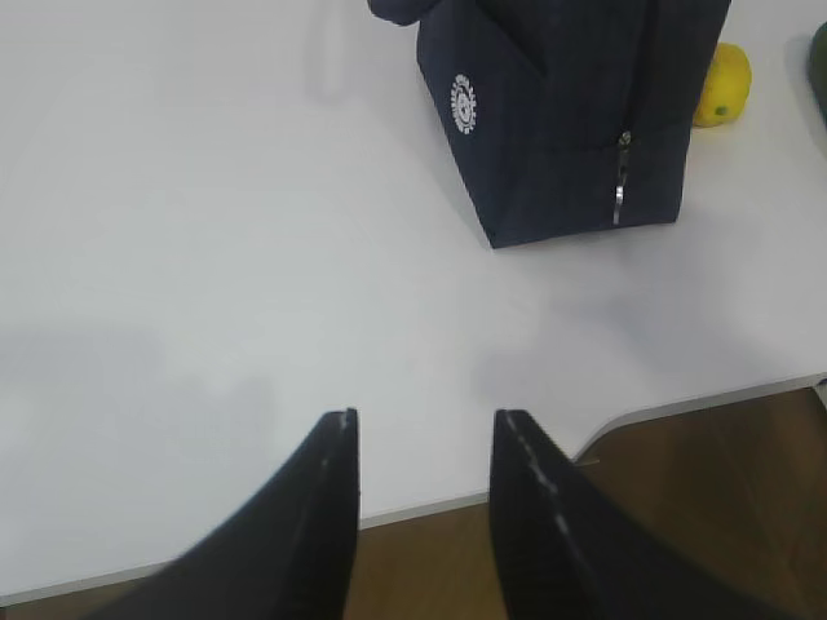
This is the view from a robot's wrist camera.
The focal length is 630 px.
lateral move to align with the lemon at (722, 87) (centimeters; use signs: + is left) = -21.3
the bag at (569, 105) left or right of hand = right
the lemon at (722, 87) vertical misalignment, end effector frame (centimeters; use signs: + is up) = 4.6
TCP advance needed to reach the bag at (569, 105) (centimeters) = 23.5
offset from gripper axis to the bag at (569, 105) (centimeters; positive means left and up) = -7.4, 4.7
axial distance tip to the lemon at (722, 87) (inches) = 14.8
